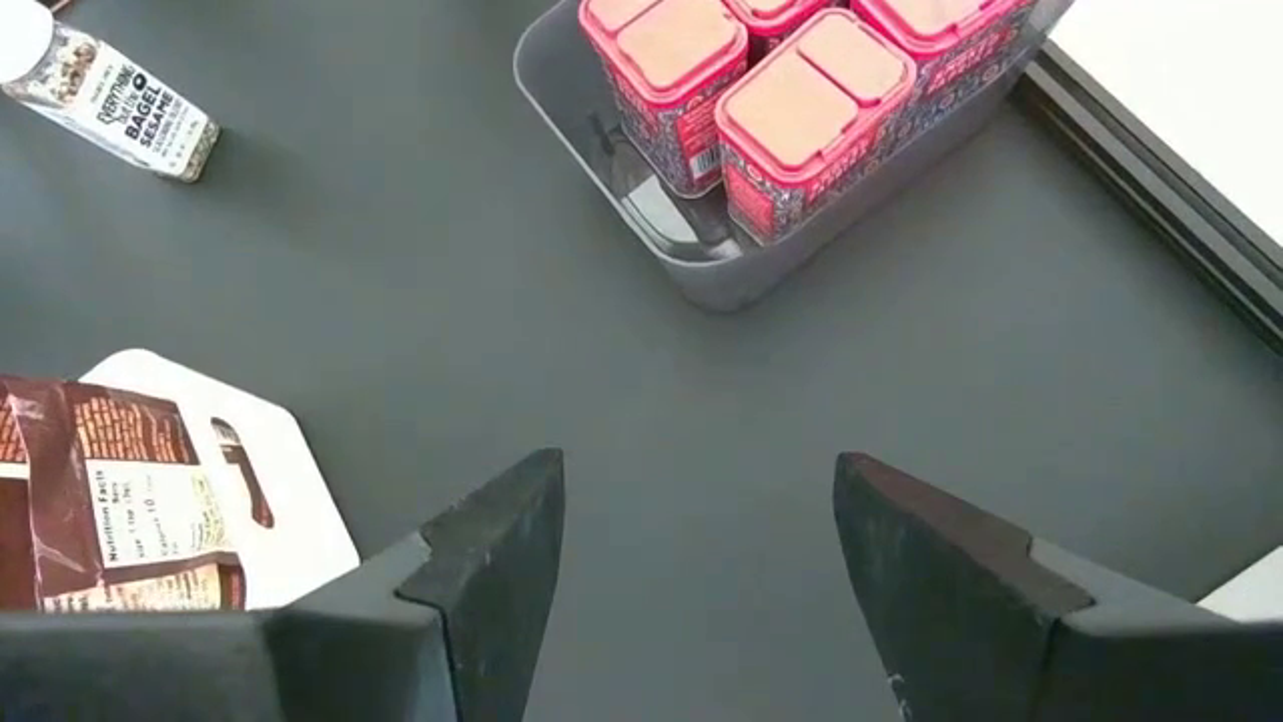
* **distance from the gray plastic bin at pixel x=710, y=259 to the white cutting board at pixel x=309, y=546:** 22.6 centimeters
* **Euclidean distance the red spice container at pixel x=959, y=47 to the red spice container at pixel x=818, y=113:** 5.7 centimeters
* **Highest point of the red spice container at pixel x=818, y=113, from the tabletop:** 8.9 centimeters
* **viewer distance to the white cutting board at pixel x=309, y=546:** 28.5 centimeters
